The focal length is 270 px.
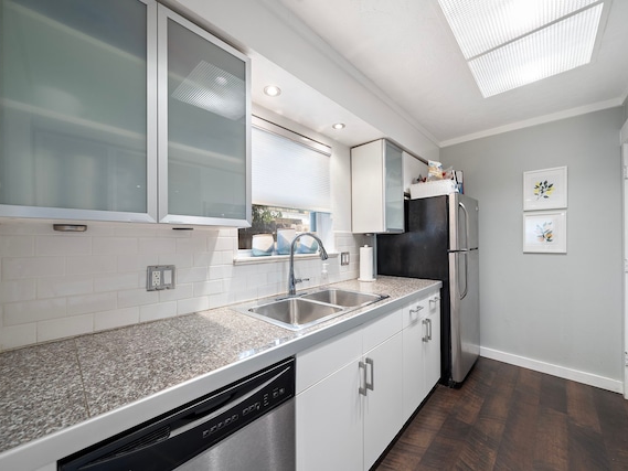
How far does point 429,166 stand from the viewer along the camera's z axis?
8.63 ft

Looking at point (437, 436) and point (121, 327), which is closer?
point (121, 327)

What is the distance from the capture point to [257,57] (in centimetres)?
127

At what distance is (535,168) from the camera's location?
8.63 feet

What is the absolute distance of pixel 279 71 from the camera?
4.47 feet

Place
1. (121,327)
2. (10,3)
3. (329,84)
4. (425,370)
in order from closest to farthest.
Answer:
1. (10,3)
2. (121,327)
3. (329,84)
4. (425,370)

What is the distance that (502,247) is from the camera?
2.80 metres

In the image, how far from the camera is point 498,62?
1.79m

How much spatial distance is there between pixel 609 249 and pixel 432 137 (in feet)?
6.18

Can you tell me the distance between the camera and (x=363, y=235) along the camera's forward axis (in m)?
2.69

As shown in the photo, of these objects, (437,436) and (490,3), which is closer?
(490,3)

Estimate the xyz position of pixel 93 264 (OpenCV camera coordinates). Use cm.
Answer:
(-90, 12, 108)

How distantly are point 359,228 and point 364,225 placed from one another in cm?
7

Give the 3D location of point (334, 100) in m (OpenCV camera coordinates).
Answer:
(0.13, -0.85, 1.67)

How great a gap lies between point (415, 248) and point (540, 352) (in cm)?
162

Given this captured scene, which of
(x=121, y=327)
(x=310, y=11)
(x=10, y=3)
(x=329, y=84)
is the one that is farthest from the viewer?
(x=329, y=84)

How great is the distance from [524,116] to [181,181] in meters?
3.14

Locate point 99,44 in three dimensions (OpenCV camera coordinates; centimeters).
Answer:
(-70, -62, 86)

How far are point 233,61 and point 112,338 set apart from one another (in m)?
1.27

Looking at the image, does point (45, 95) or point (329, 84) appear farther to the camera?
point (329, 84)

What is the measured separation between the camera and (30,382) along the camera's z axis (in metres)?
0.71

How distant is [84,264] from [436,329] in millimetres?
2389

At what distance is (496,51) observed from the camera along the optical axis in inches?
66.1
